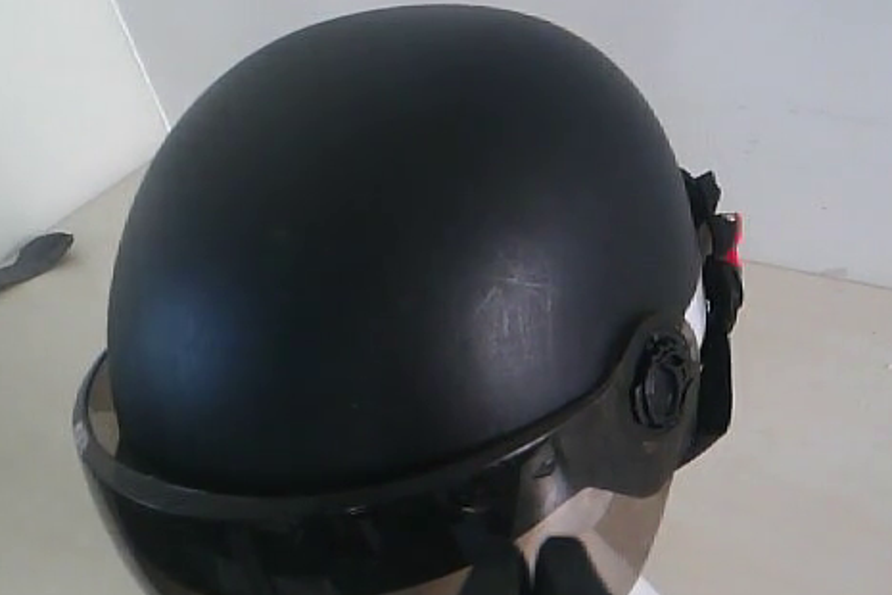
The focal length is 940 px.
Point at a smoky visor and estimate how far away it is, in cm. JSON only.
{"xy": [319, 594], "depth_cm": 28.3}
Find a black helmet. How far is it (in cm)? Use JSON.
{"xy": [426, 292], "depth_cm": 27.0}
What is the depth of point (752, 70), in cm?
73.5
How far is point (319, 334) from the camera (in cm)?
26.9
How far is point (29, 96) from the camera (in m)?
1.03
